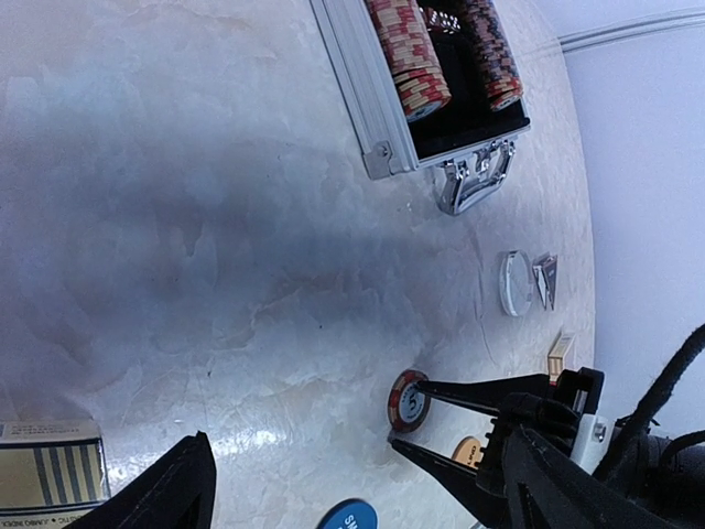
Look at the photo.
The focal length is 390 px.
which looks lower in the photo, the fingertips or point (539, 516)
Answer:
point (539, 516)
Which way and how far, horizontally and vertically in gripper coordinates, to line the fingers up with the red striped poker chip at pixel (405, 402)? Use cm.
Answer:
3.1 cm to the right and 8.6 cm down
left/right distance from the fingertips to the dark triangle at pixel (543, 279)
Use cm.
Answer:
21.3 cm to the right
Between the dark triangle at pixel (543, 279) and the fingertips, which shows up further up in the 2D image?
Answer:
the dark triangle at pixel (543, 279)
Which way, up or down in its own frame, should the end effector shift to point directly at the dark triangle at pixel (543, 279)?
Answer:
down
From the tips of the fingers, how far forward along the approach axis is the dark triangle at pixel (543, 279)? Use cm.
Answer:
29.0 cm
